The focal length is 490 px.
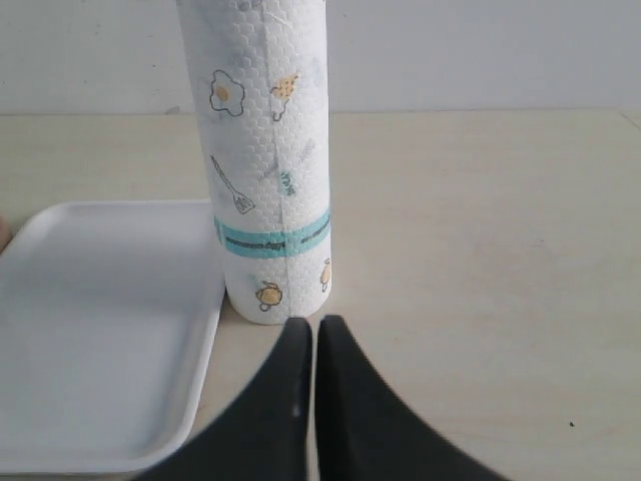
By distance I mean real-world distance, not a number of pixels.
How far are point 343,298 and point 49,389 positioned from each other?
206 mm

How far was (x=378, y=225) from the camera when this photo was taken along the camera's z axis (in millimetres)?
457

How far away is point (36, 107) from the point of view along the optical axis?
69.8 cm

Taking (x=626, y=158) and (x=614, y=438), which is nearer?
(x=614, y=438)

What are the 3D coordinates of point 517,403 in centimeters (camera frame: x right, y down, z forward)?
(11.9, 11.0, 29.9)

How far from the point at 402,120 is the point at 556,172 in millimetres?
208

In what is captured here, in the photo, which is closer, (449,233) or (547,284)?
(547,284)

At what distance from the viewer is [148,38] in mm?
631

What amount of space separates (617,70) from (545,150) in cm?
17.3

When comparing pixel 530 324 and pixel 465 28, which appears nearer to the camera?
pixel 530 324

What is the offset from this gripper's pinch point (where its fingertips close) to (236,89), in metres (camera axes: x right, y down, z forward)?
(-0.044, -0.102, 0.147)

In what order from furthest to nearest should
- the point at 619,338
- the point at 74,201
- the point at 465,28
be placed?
the point at 465,28, the point at 74,201, the point at 619,338

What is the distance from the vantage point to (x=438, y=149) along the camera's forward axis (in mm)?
581

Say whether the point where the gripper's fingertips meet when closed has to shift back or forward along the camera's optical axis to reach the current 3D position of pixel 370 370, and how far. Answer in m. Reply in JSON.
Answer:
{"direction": "back", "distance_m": 0.029}

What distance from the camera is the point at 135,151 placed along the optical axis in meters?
0.601

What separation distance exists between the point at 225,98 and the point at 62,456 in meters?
0.221

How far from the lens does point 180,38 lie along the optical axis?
629 millimetres

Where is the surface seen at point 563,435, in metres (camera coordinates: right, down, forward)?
(0.138, 0.122, 0.281)

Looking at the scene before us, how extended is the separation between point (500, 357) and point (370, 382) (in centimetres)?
27.3

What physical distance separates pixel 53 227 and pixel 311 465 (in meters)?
0.345

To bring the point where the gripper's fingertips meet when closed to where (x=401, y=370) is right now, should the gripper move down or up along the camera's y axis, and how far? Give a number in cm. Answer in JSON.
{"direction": "down", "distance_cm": 6.6}

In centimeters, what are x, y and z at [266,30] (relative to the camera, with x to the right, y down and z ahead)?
(-2.6, -9.6, 25.1)

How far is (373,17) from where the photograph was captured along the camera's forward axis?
609mm

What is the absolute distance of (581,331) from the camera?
34.4 centimetres

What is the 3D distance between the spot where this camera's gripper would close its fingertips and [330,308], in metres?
0.254

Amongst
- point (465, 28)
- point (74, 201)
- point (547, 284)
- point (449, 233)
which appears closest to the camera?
point (547, 284)

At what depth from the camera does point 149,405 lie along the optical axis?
0.306m
